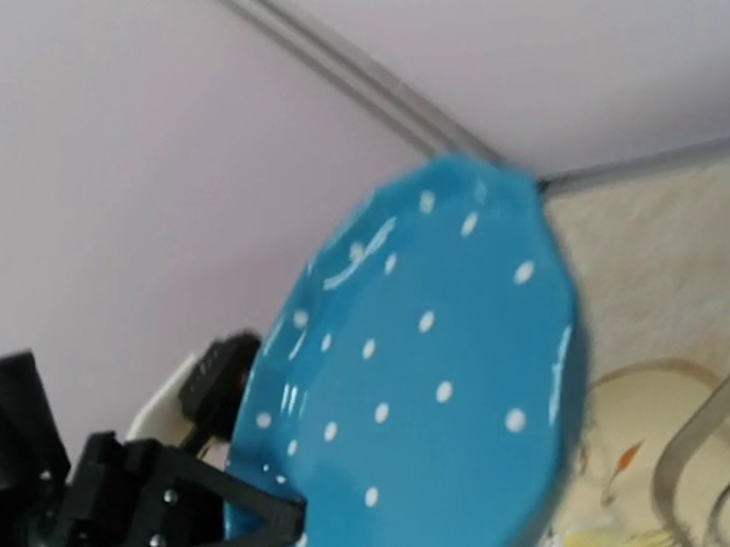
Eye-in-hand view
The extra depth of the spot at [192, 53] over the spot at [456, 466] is 41 centimetres.
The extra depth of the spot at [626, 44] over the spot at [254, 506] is 20 centimetres.
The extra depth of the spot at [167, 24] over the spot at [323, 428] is 33 centimetres.
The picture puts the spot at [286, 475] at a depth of 32 centimetres.
